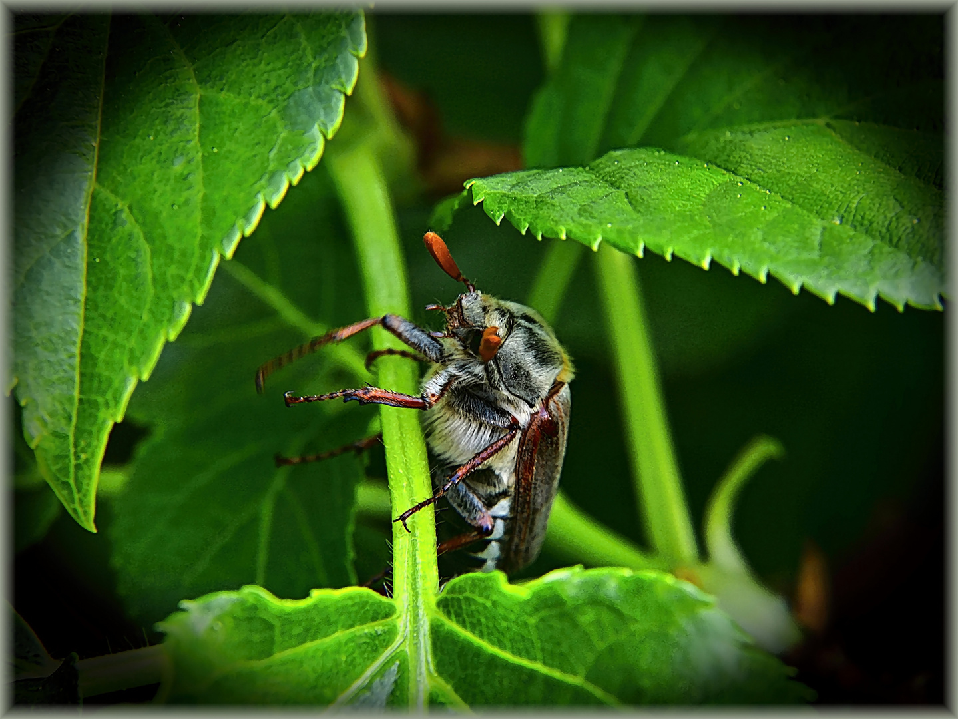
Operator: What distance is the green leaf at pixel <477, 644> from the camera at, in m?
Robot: 0.104 meters
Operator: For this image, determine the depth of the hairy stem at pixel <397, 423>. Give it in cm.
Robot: 11.1 centimeters
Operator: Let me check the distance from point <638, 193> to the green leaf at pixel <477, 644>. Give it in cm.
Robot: 4.1 centimeters
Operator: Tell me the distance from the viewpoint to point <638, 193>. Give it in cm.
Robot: 10.7 centimeters
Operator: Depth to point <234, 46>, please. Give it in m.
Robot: 0.108 meters
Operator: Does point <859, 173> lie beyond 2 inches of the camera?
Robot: yes
